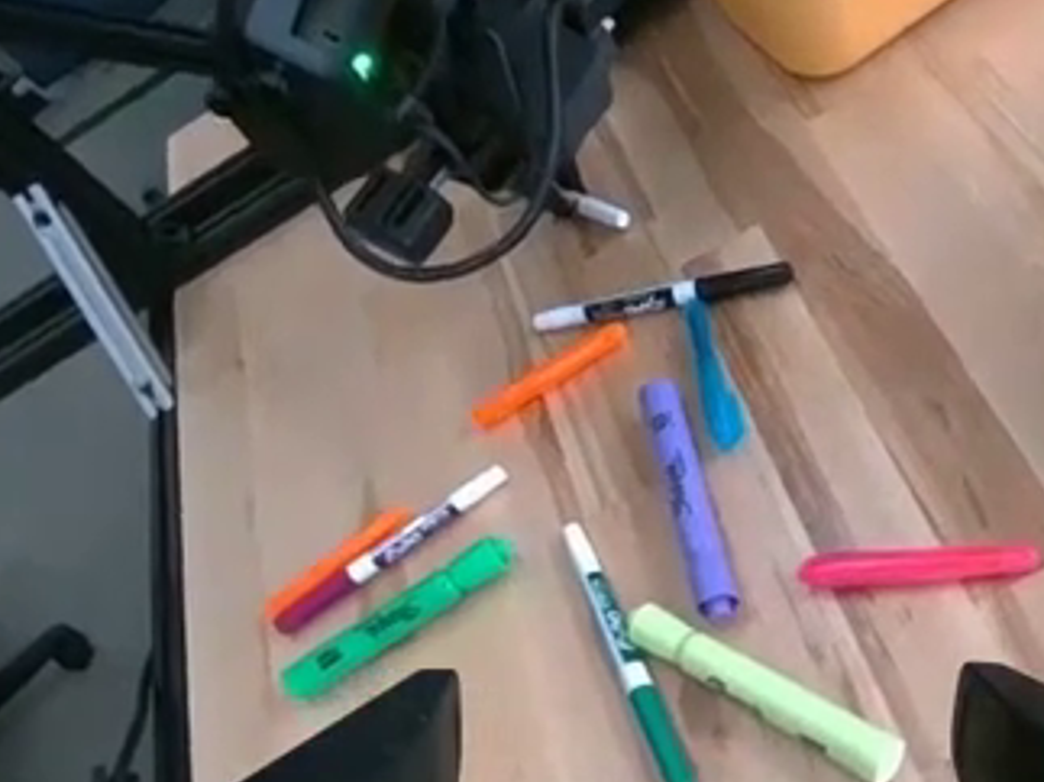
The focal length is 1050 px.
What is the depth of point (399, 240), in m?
0.501
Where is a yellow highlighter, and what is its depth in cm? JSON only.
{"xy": [864, 748], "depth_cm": 36.1}
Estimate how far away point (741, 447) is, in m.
0.459
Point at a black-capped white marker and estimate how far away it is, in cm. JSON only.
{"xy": [764, 279], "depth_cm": 49.1}
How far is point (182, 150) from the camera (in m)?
0.791
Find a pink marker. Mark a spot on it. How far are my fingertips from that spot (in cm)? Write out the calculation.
Where the fingertips would meet: pixel (724, 706), depth ≈ 10.9 cm
Pink marker: pixel (929, 563), depth ≈ 38.8 cm
Forward = object depth - fingertip depth = 38.8 - 10.9 = 27.9 cm
Right of the fingertips ≈ 10.3 cm
Down from the fingertips ≈ -0.5 cm
Total distance = √(forward² + right² + down²) = √(27.9² + 10.3² + (-0.5)²) = 29.7 cm
